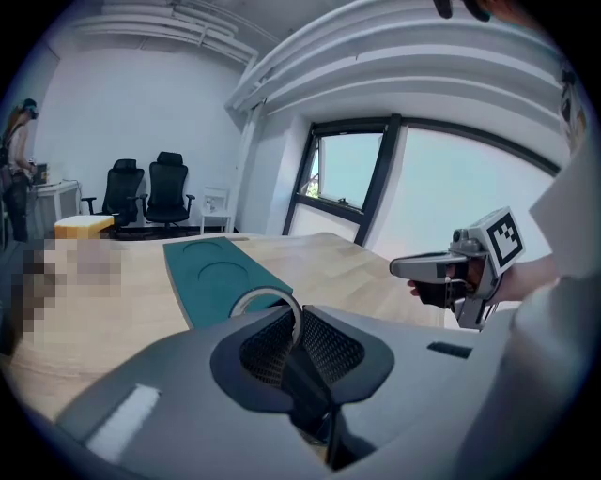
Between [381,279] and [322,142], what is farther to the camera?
[322,142]

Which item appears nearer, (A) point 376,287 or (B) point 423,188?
(A) point 376,287

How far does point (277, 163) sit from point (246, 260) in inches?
57.91

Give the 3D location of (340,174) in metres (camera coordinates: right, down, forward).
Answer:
(0.464, -0.725, 1.514)

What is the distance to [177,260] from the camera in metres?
0.207

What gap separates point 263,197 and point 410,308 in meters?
1.706

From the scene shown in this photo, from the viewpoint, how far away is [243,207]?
2.174m

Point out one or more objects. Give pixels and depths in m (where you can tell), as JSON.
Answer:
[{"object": "box", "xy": [219, 275], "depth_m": 0.212}, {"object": "thin silver ring", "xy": [268, 297]}]

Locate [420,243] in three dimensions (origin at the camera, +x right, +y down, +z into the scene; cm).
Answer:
(90.4, 4.1, 87.8)

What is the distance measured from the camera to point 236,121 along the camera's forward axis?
5.750 ft

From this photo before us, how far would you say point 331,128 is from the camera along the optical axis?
1253 mm

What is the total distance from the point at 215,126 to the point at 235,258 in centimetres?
243.2

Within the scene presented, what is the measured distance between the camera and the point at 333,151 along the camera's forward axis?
1472 mm

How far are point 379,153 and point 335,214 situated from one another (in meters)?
0.662

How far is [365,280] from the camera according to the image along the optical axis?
452 mm

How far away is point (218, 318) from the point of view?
0.459 feet

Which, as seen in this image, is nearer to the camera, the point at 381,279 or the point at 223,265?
the point at 223,265

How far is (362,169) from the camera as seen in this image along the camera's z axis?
127.9cm
